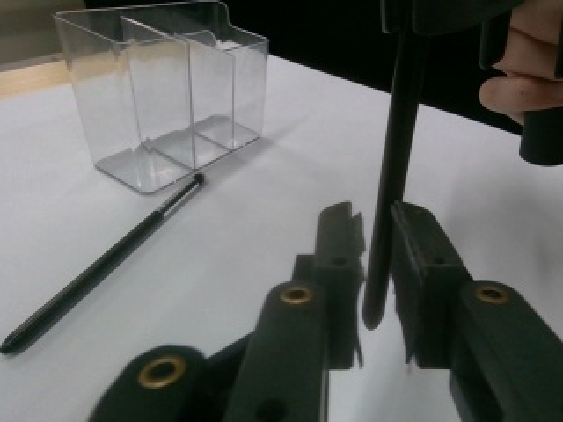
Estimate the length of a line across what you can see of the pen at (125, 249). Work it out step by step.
True span ≈ 14.8 cm
Opposite edges: (5, 352), (204, 182)
Apparent span = √((204 − 5)² + (352 − 182)²) = 262 px
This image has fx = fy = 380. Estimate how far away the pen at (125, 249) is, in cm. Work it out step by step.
Distance = focal length × true span / apparent span = 380 × 14.8 / 262 = 21.5 cm
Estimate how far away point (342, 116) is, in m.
0.407
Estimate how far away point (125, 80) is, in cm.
20.8
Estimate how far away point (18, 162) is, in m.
0.259
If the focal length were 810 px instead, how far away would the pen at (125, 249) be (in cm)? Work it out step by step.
Distance = focal length × true span / apparent span = 810 × 14.8 / 262 = 45.8 cm
